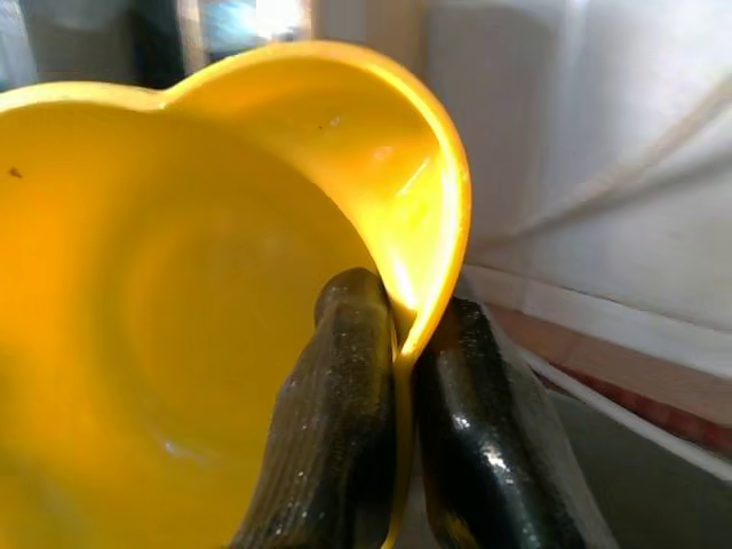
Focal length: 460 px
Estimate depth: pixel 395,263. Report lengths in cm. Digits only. 8.2
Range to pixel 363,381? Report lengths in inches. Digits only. 2.4
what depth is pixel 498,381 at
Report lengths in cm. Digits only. 6.1
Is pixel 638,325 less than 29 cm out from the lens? no
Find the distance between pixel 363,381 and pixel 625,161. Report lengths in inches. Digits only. 14.6
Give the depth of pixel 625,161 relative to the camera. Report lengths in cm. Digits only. 35.5
